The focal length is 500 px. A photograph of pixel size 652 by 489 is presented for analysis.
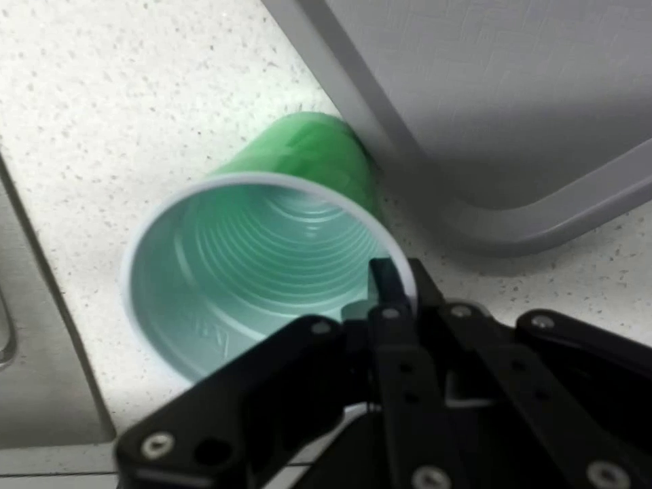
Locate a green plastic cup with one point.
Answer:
(269, 250)

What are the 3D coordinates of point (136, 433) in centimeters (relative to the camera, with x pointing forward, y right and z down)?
(8.6, -3.3, 3.3)

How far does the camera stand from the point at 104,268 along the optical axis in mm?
285

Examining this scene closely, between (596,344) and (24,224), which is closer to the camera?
(596,344)

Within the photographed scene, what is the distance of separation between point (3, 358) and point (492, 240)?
1.029 ft

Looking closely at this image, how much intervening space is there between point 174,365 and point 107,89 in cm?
14.4

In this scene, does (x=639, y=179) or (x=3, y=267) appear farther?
(x=3, y=267)

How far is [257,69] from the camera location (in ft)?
0.75

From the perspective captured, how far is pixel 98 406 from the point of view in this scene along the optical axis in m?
0.34

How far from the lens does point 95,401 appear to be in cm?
33.7

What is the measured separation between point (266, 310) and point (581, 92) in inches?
6.85

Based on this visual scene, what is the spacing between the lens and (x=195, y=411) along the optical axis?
9.1 cm

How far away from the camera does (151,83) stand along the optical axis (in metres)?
0.23

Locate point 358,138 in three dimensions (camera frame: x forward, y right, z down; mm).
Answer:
(233, 15, -50)

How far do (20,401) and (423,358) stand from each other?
0.34 meters

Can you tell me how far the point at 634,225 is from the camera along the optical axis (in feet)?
0.88

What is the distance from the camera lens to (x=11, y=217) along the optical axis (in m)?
0.27

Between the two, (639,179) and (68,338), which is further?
(68,338)
